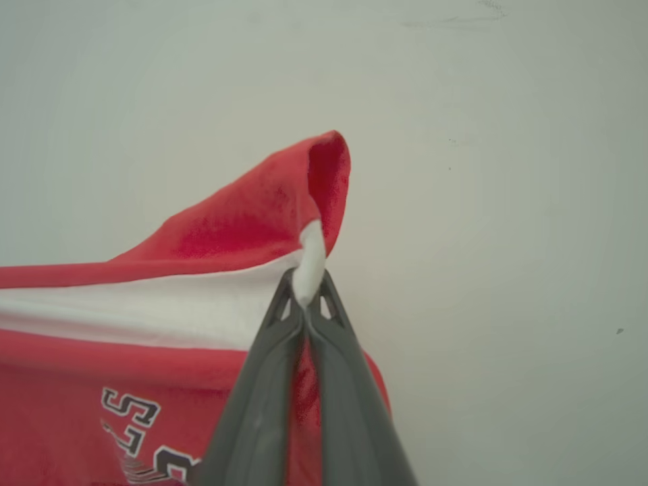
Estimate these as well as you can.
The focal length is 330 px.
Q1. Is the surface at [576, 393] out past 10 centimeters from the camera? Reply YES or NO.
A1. YES

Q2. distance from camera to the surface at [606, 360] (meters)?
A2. 0.23 meters

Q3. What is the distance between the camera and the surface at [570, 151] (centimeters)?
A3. 26 centimeters

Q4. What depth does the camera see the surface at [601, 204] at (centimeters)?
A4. 25 centimeters

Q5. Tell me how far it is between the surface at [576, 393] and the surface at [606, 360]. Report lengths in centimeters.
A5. 3 centimeters

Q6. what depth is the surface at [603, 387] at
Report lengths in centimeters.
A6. 23 centimeters

